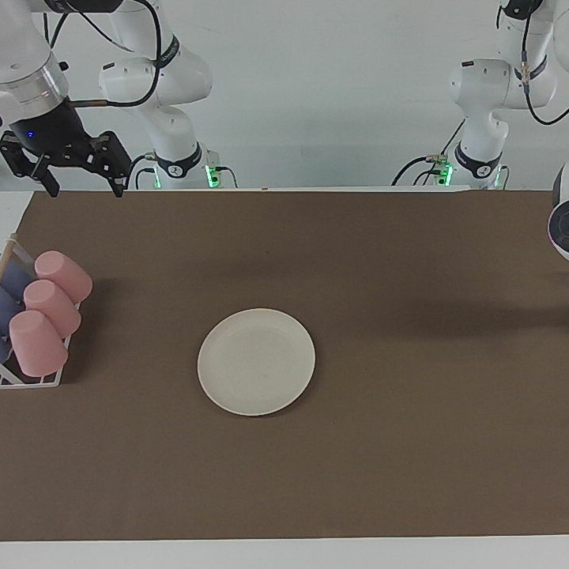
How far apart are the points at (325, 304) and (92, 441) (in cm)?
51.0
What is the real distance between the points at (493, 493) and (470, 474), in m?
0.046
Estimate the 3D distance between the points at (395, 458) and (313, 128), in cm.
134.5
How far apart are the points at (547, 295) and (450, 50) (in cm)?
97.0
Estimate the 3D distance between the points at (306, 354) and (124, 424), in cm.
35.7
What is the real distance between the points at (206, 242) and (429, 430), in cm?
65.1
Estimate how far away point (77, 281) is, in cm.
93.8
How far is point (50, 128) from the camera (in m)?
0.555
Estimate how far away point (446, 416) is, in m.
0.907
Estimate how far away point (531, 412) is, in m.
0.910
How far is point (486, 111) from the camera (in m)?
1.167
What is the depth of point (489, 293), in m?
1.071
